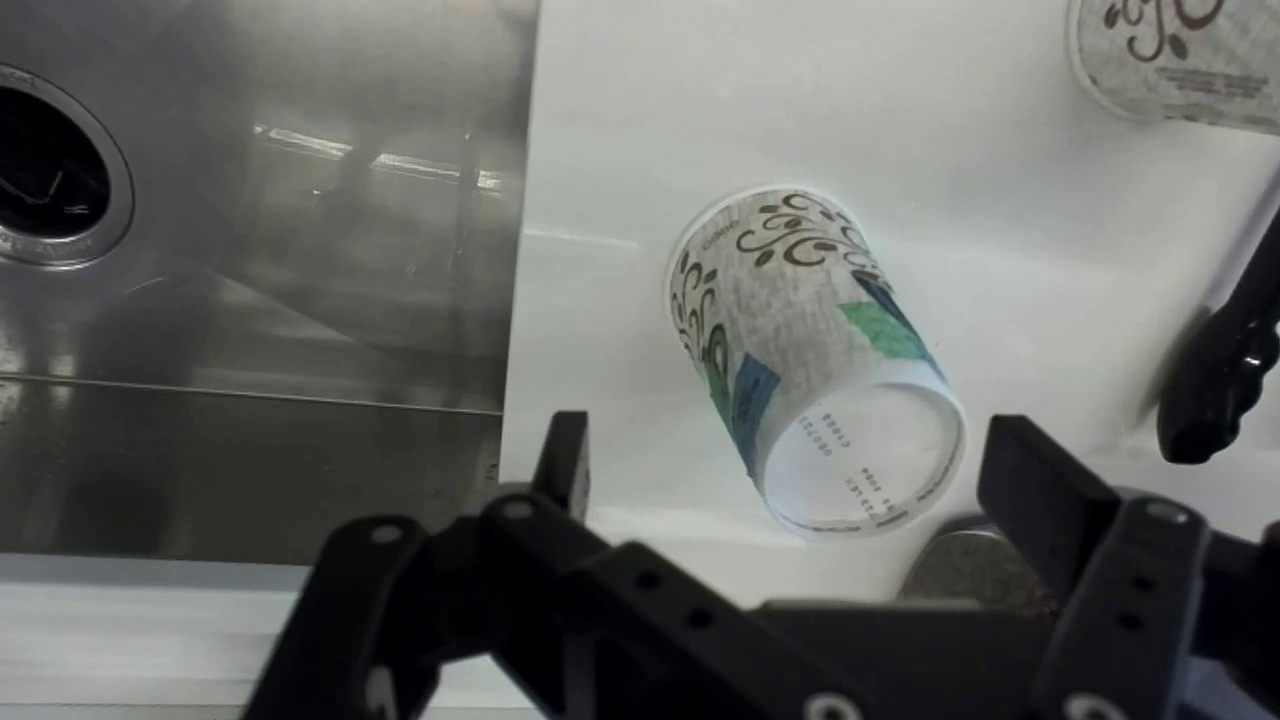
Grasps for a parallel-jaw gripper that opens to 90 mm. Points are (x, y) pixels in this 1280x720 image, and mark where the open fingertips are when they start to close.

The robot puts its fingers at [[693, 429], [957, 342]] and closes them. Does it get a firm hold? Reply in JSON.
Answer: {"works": true}

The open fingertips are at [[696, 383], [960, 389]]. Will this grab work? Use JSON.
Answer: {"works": true}

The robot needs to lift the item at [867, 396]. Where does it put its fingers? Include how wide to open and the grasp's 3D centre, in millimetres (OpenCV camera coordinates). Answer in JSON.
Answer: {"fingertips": [[705, 446], [951, 324]], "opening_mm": 84, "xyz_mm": [57, 8, 229]}

